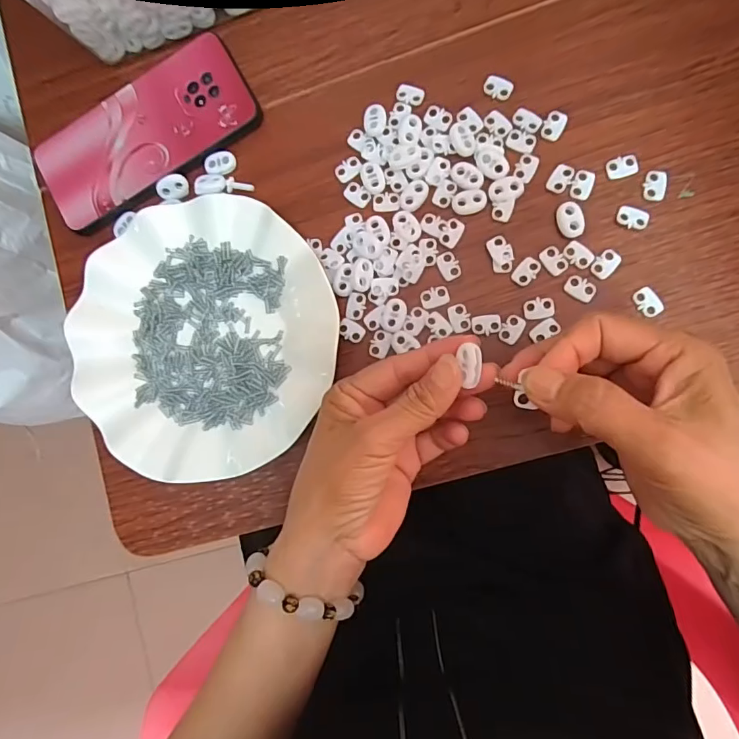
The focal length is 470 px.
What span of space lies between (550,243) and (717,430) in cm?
16.2

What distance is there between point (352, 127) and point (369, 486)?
24.9 centimetres

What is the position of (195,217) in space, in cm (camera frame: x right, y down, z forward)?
(-11.9, -10.5, 32.6)

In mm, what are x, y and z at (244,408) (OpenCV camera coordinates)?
(-85, 26, 323)

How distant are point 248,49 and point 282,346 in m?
0.222

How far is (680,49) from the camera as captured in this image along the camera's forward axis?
0.308 m

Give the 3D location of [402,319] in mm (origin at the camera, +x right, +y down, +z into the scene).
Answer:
(22, -33, 318)

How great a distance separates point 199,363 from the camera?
33.3cm

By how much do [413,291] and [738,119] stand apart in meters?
0.232

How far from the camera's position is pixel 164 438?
324 mm

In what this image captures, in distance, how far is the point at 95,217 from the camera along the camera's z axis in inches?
13.57

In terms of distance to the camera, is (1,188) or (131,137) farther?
(1,188)

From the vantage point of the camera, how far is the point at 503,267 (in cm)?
31.2

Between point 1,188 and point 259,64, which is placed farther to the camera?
point 1,188

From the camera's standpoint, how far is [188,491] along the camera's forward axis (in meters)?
0.333

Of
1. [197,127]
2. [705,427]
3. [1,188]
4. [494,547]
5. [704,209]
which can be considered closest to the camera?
[705,427]

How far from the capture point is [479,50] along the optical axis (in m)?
0.323

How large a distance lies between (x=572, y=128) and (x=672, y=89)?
67mm

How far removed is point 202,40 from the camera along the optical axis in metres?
0.343

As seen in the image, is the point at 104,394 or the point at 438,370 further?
the point at 104,394

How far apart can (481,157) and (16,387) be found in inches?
26.66

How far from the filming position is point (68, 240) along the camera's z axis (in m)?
0.363

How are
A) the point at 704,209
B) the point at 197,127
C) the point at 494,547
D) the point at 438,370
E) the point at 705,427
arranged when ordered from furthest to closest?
1. the point at 494,547
2. the point at 197,127
3. the point at 704,209
4. the point at 438,370
5. the point at 705,427
